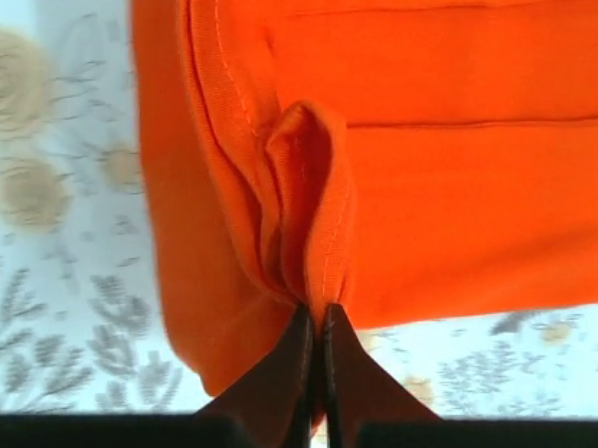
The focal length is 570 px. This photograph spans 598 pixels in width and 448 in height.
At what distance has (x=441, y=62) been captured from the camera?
0.785 ft

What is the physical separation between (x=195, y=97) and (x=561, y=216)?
0.19 meters

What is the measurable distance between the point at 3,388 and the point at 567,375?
0.27 metres

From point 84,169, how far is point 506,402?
0.764ft

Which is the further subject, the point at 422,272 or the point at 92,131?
the point at 422,272

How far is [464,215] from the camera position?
25.4cm

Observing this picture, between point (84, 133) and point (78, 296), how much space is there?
0.07 m

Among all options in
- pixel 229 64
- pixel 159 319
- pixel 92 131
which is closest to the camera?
pixel 229 64

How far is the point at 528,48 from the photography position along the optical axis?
0.24 metres

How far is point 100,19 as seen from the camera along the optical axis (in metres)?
0.22

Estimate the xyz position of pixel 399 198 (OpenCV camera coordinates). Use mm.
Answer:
(44, -11, 247)

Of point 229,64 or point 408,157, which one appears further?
point 408,157

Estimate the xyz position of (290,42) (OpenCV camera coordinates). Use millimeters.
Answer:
(-3, -72, 227)

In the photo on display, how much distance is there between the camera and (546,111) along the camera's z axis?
0.25m

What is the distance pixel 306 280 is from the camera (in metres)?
0.14

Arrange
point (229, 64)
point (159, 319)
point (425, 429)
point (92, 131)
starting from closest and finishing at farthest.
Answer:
point (425, 429) → point (229, 64) → point (92, 131) → point (159, 319)

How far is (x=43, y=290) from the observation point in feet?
0.77

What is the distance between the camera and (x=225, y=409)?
0.260 feet

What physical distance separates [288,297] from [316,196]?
1.08 inches

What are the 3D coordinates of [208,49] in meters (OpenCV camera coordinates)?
(-0.026, -0.049, 0.163)

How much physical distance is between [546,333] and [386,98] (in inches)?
5.83

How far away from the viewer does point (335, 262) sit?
146mm

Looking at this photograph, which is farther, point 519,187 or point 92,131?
point 519,187
